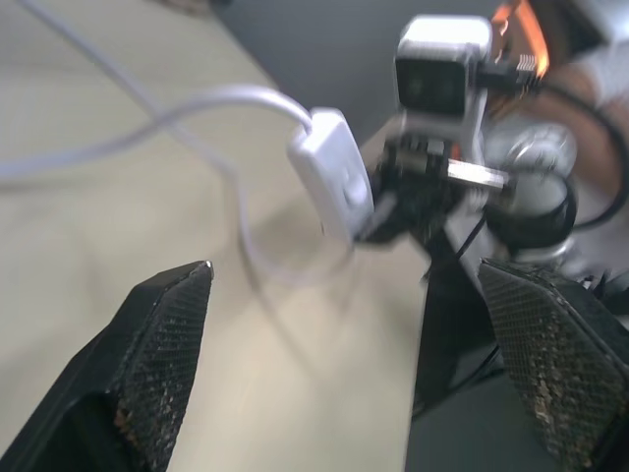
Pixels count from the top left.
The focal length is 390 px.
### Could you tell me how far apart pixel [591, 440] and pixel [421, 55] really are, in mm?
187

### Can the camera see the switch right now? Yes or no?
yes

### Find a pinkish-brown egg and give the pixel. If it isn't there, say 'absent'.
absent

